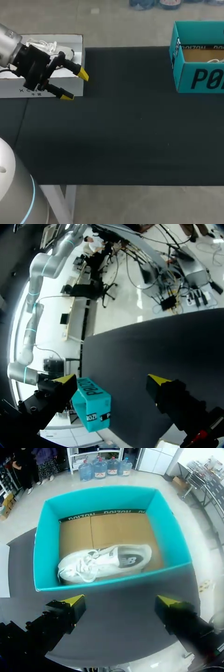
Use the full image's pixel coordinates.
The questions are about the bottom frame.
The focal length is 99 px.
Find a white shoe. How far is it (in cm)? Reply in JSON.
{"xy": [104, 562], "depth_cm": 24.0}
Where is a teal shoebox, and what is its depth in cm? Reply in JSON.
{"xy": [45, 550], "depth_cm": 22.2}
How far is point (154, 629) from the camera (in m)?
0.31
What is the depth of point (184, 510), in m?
1.58
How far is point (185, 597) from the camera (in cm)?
35.7
